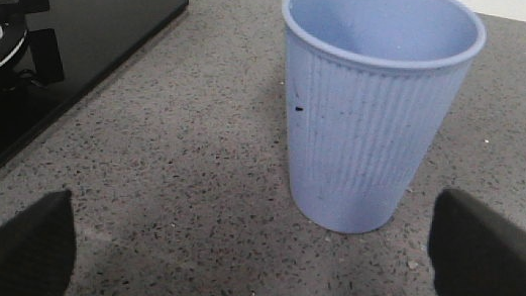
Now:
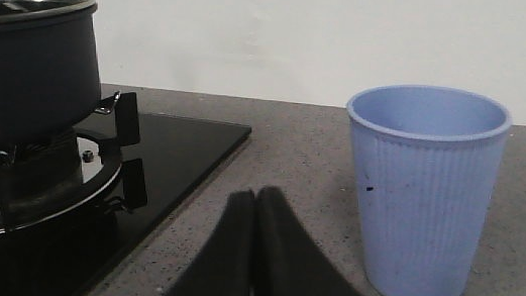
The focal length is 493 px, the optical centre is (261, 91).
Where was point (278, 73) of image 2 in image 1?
out of view
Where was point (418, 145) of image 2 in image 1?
[361, 69]
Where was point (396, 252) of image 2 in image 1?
[322, 178]
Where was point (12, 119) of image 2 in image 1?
out of view
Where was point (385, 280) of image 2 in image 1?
[308, 202]
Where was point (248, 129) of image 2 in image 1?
[185, 1]
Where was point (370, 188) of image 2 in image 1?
[299, 108]
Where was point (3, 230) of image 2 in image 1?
out of view
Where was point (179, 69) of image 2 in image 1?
out of view
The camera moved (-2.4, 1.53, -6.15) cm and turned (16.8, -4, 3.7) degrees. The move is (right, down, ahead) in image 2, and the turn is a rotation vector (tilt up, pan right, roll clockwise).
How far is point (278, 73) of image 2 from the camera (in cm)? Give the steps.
Same point in image 1: out of view, so can't triangulate
Depth ≈ 60.2 cm
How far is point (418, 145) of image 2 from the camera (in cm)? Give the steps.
Same point in image 1: (361, 69)
Lens distortion: small
Without the rotation = (361, 69) rotated by (-16.8, 4, -3.7) degrees = (404, 209)
Parallax in y = 209 - 145 = 64 px
Pixels from centre = 209 - 91 = 118 px
Depth = (focal length * move down - pixels from centre * move ahead) / parallax = (493 * 1.53 - 118 * (-6.15)) / 64 = (754.29 - (-725.7)) / 64 = 1479.99 / 64 = 23.1 cm
